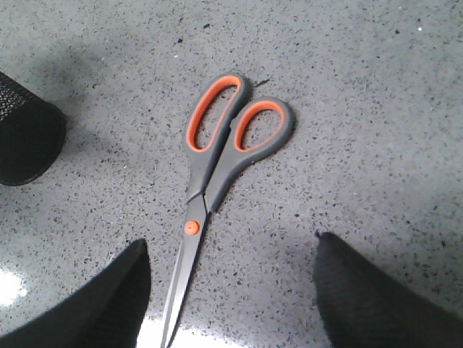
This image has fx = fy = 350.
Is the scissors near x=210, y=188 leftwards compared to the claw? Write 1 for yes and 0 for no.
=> 1
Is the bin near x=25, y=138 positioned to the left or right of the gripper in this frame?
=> Left for the bin near x=25, y=138.
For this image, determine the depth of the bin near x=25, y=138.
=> The depth is 0.293 meters.
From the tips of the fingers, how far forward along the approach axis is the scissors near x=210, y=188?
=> Close to 0.129 meters.
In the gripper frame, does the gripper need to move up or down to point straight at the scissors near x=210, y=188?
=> The gripper should go down.
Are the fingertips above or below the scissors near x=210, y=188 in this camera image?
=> The fingertips appear below the scissors near x=210, y=188 in the camera image.
